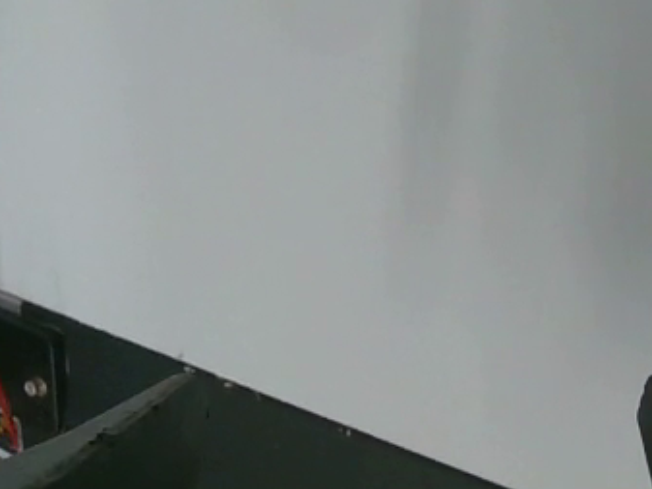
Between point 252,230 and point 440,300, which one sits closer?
point 440,300

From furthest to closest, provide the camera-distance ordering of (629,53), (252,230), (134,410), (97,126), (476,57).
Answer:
1. (97,126)
2. (252,230)
3. (476,57)
4. (629,53)
5. (134,410)

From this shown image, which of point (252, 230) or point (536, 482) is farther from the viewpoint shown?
point (252, 230)

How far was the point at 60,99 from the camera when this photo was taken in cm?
45.8

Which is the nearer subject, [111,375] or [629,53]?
[629,53]

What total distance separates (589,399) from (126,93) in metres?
0.285

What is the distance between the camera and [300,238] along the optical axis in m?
0.368

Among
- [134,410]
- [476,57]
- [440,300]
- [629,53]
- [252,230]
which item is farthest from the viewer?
[252,230]

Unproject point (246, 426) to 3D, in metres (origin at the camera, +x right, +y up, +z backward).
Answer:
(-0.042, -0.098, -0.411)

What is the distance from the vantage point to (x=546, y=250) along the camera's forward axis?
0.960ft

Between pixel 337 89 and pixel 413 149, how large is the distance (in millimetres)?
46

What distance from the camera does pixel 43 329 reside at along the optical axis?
1.621ft

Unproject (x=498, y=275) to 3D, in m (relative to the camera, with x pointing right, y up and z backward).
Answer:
(0.071, -0.013, -0.307)

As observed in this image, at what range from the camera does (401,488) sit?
1.160 ft

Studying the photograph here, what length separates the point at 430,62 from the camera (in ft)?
1.021

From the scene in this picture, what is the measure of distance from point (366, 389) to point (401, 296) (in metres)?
0.053

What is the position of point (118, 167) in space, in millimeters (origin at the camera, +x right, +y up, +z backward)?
(-112, 42, -439)

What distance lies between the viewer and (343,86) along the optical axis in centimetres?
33.9

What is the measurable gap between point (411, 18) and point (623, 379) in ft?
0.553

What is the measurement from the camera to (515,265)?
0.989 feet

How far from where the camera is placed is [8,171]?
501 millimetres

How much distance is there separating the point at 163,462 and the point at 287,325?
25.3cm

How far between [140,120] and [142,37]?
0.042 m
